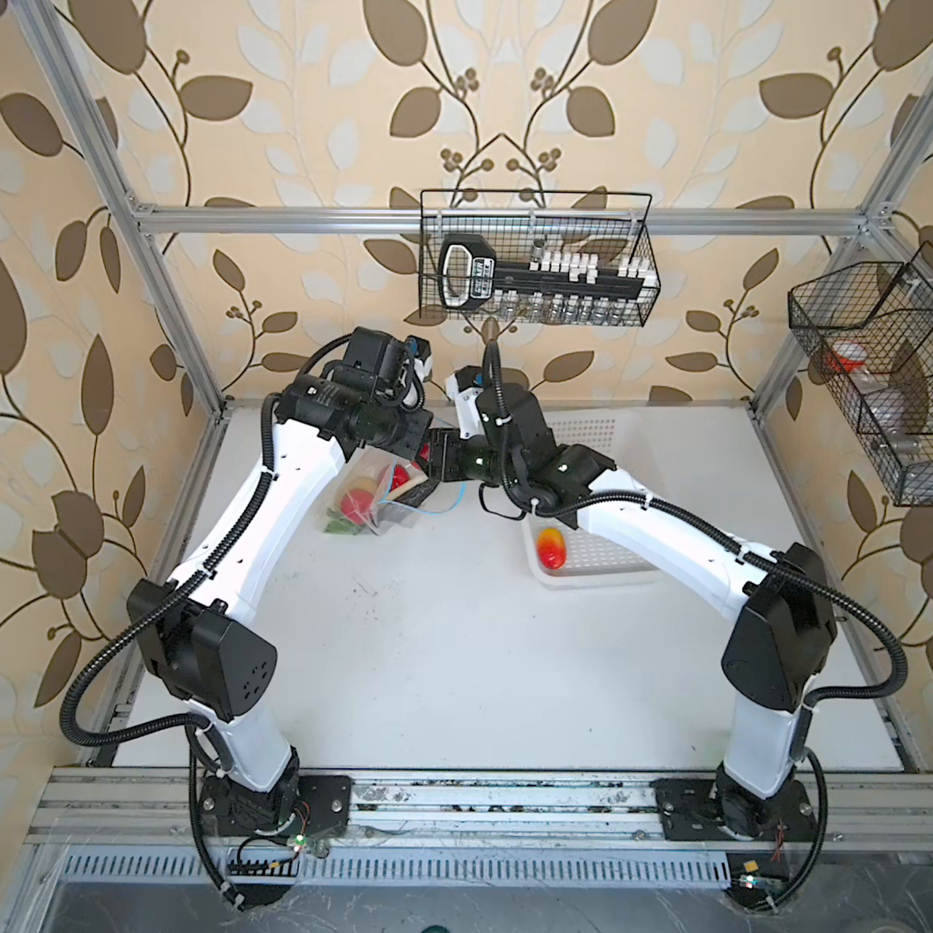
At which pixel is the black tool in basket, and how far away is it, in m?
(553, 288), 0.844 m
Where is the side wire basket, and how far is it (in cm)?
(905, 361), 82.0 cm
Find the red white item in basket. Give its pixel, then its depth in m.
(849, 355), 0.818 m
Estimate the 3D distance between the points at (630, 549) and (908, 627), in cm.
62.7
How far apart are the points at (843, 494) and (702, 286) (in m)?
0.445
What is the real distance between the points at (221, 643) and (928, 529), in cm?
101.3
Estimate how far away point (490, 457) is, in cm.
64.1
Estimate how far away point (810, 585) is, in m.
0.452
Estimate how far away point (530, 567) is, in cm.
86.8
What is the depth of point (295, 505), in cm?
49.3
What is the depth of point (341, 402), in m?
0.538
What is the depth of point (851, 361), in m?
0.822
